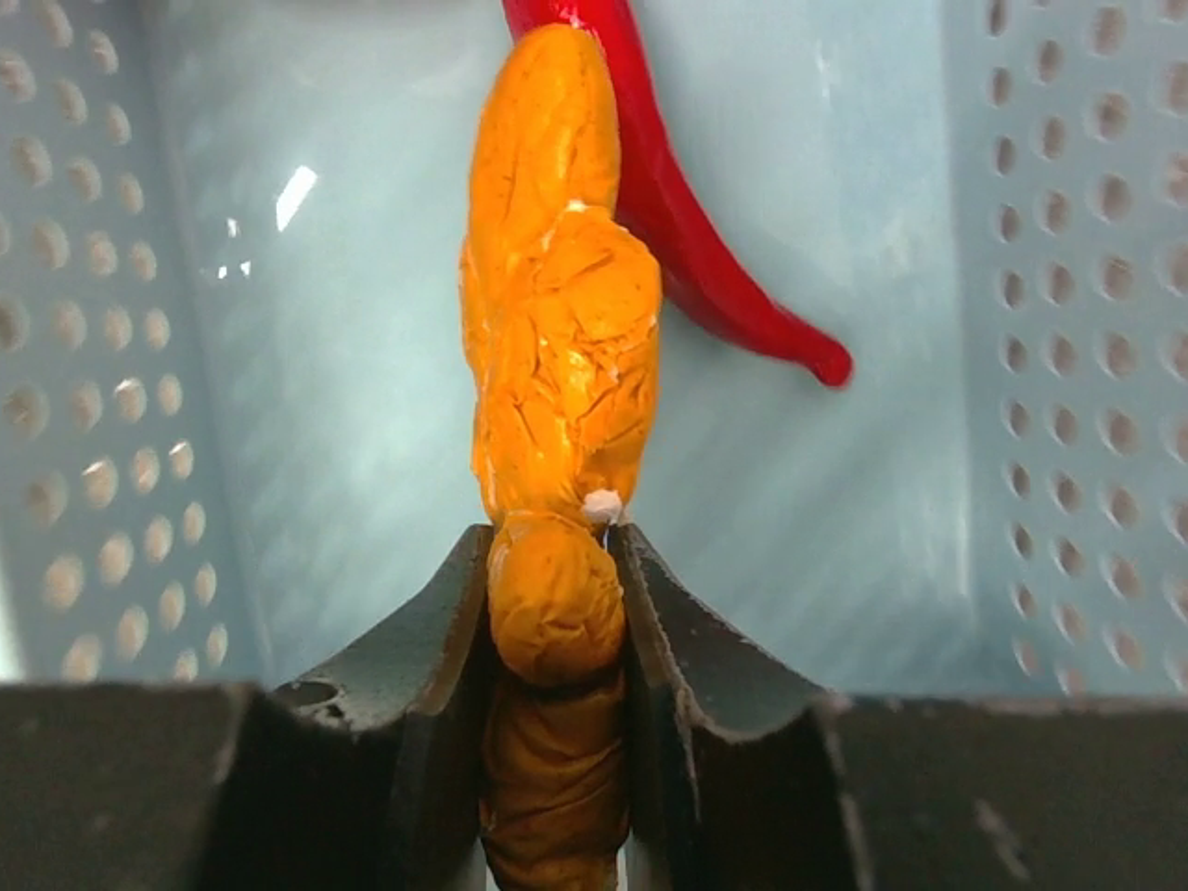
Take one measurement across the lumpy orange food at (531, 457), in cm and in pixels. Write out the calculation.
True span ~ 2.6 cm
Opposite edges: (472, 457), (639, 457)
Span in pixels = 639 - 472 = 167 px
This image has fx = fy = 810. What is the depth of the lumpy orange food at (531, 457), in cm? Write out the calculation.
Depth = focal length * true span / span in pixels = 810 * 2.6 / 167 = 12.6 cm
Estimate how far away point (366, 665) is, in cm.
8.2
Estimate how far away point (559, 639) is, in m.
0.093
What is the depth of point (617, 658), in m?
0.101
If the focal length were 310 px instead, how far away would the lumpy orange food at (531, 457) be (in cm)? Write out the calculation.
Depth = focal length * true span / span in pixels = 310 * 2.6 / 167 = 4.8 cm
